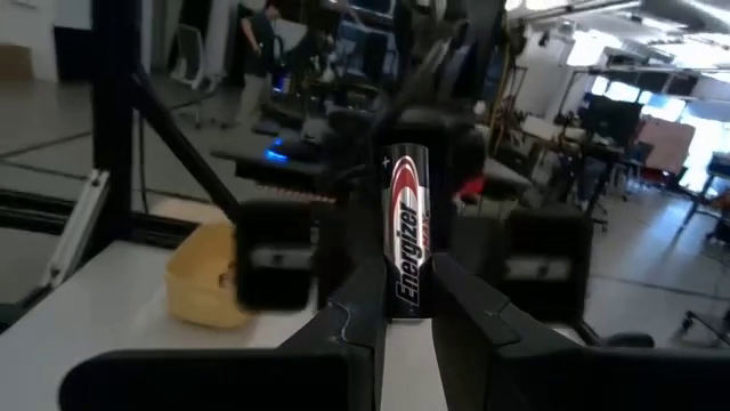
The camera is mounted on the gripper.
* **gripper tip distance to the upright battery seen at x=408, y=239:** 12mm
